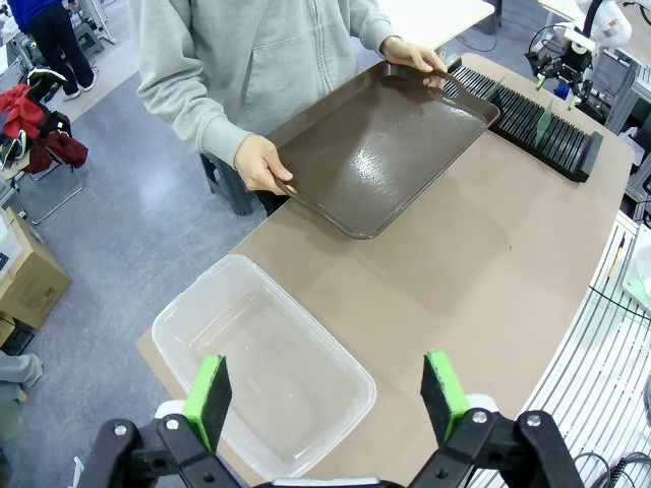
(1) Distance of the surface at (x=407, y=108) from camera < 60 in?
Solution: Yes.
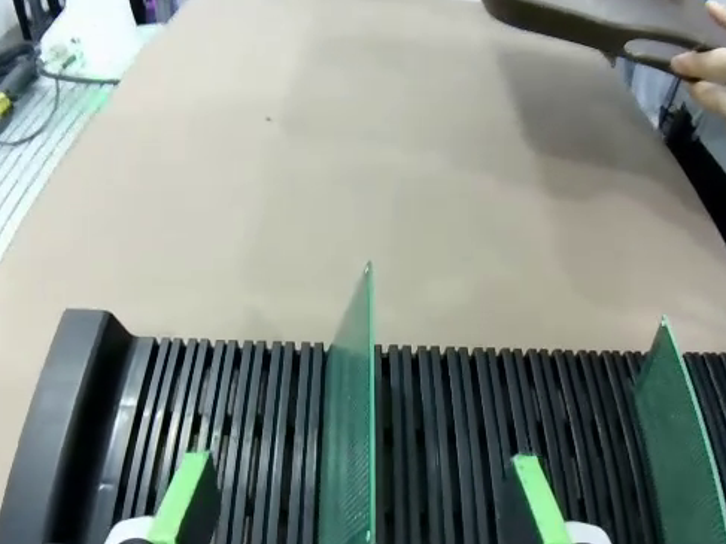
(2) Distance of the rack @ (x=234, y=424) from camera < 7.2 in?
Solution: No.
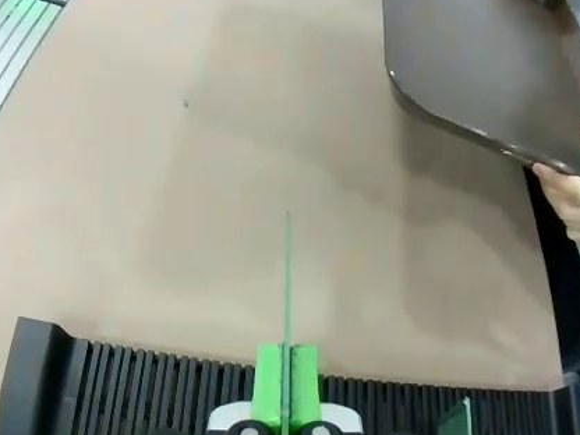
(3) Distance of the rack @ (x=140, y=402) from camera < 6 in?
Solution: No.
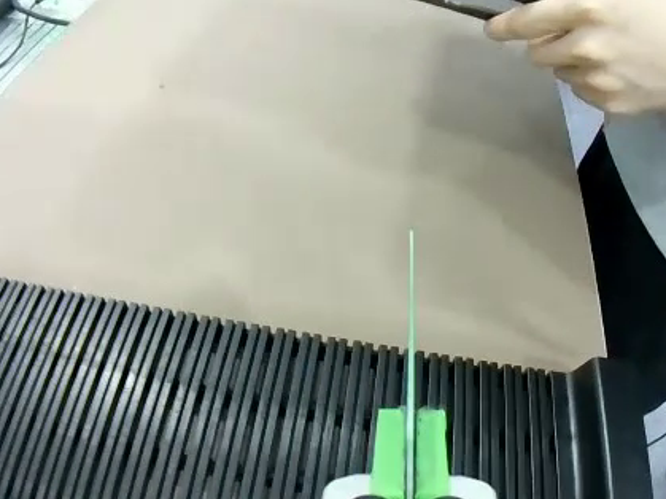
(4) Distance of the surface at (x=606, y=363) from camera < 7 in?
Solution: No.
